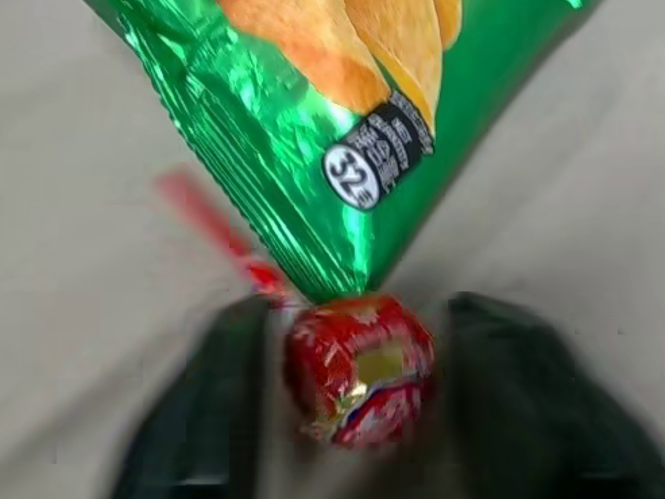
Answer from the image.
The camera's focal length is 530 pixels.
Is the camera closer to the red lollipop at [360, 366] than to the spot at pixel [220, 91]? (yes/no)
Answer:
yes
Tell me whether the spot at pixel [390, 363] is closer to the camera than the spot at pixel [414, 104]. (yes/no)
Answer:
yes
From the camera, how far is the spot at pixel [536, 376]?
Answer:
6.8 centimetres
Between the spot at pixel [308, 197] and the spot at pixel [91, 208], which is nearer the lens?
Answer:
the spot at pixel [308, 197]
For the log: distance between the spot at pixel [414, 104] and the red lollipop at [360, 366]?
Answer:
5.6 centimetres
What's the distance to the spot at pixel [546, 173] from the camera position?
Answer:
12.2 centimetres
